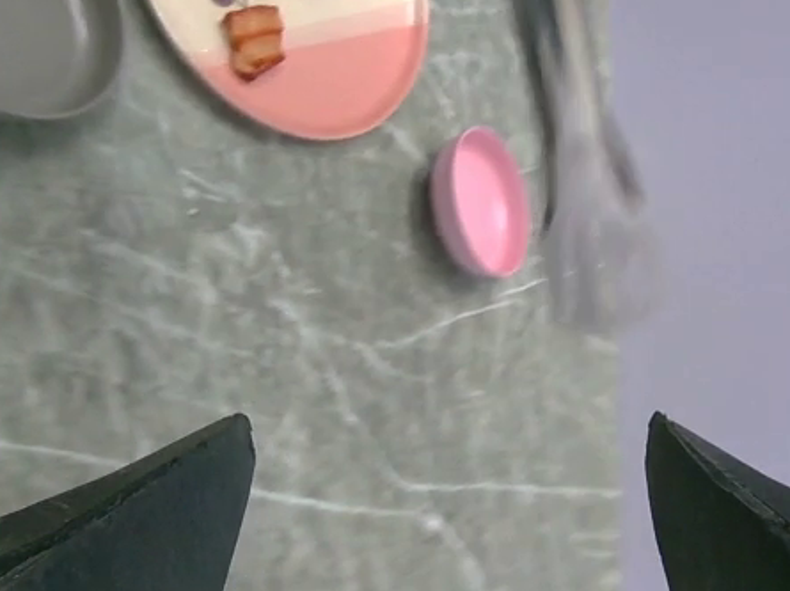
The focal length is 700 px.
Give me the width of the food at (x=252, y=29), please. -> 3.0 cm
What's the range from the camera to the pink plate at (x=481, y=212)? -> 55.2 cm
